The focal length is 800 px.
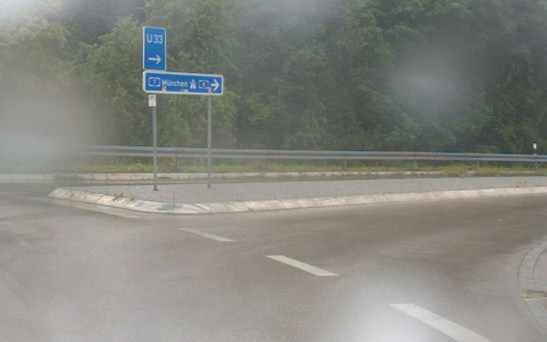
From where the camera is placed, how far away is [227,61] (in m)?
18.1

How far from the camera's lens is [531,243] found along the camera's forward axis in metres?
12.4

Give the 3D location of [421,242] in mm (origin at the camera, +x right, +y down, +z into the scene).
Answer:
(2200, 1003, 12213)

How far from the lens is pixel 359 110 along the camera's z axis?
38.6m

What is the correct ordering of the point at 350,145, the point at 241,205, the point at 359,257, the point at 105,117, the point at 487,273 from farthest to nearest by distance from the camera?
the point at 350,145
the point at 105,117
the point at 241,205
the point at 359,257
the point at 487,273

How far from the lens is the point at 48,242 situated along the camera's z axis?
10.2 m

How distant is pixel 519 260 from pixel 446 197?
10011 millimetres

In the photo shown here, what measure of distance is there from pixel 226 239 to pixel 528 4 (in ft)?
94.8

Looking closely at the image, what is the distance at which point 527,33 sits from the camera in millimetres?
41951

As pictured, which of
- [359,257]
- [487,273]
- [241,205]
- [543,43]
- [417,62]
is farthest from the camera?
[543,43]

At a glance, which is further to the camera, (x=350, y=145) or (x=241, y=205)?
(x=350, y=145)

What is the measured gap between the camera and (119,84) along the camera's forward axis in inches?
685

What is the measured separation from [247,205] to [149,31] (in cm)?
439

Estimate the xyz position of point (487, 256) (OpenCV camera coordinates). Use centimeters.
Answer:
(282, 107, 1093)

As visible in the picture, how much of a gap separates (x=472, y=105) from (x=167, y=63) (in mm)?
25646

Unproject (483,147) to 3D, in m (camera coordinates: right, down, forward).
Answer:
(10.45, -1.14, 40.92)

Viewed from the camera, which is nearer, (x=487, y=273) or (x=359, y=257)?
(x=487, y=273)

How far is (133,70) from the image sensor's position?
57.3 feet

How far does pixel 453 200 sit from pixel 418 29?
2037cm

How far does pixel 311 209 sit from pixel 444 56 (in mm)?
25531

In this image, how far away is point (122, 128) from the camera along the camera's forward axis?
1745cm

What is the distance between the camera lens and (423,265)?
32.9ft

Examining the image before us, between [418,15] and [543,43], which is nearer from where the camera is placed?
[418,15]
